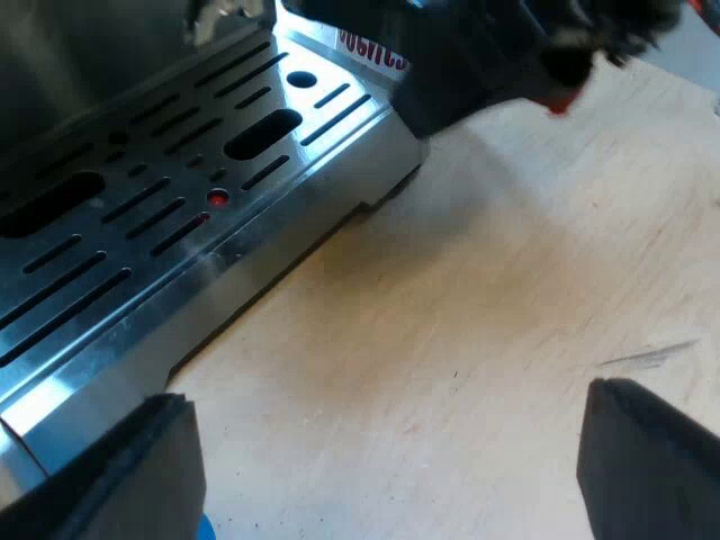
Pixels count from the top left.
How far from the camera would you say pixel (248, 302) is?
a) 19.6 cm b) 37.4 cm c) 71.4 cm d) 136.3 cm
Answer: b)
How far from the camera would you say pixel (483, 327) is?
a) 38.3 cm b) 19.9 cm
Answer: a)
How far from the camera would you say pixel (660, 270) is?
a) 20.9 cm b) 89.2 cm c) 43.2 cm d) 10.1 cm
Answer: c)
